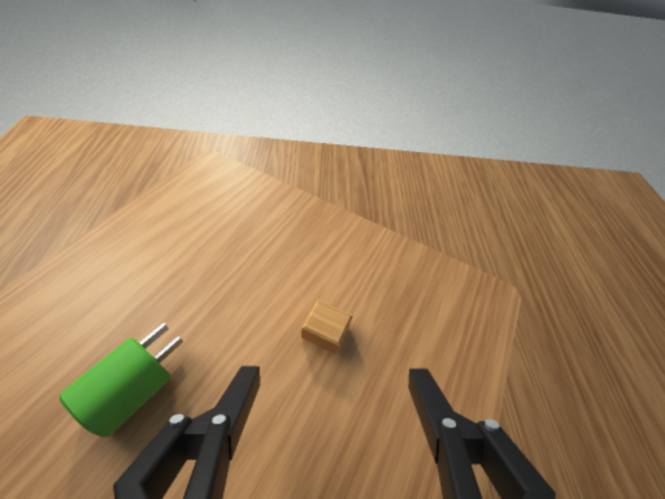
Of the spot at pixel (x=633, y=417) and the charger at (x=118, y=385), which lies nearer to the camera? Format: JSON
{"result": "charger at (x=118, y=385)"}
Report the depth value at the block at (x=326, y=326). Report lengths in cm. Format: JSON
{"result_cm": 19.8}
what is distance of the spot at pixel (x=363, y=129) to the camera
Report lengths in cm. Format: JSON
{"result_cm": 175.4}
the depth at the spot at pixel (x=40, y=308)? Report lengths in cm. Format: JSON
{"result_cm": 20.6}
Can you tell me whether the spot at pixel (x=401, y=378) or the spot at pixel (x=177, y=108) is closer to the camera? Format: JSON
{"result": "spot at pixel (x=401, y=378)"}
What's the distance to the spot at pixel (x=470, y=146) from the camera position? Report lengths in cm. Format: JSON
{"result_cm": 175.2}
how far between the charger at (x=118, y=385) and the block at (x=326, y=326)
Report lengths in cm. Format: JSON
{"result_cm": 11.0}
